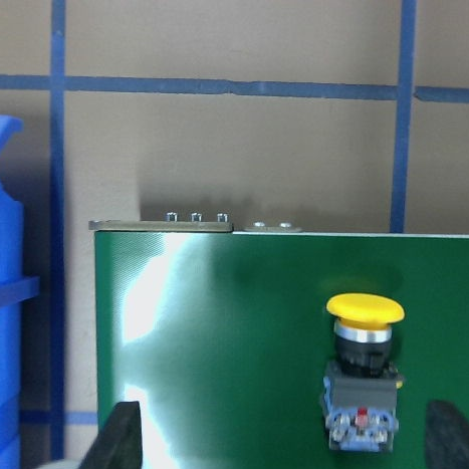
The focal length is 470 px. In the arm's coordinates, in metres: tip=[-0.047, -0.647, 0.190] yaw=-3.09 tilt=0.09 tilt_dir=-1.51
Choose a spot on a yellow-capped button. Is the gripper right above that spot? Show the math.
Yellow-capped button: at (360, 310)
Going straight down, the gripper lands at: (275, 340)
Offset right in the image ≈ 0.046 m
Offset up in the image ≈ 0.018 m
Image right, in the arm's axes = (cos(yaw), sin(yaw)) = (cos(-3.09), sin(-3.09)) = (-0.999, -0.052)
Image up, in the arm's axes = (-sin(yaw), cos(yaw)) = (0.052, -0.999)
Move = offset right × image right + offset up × image up = 0.046 × (-0.999, -0.052) + 0.018 × (0.052, -0.999) = (-0.045, -0.020) m
Goal = tip + move = (-0.047, -0.647) + (-0.045, -0.020) = (-0.092, -0.667) m
Distance to move = √((-0.045)² + (-0.020)²) = 0.049 m
Lined up (within 0.02 m)? 0.049 ≥ 0.02, so no
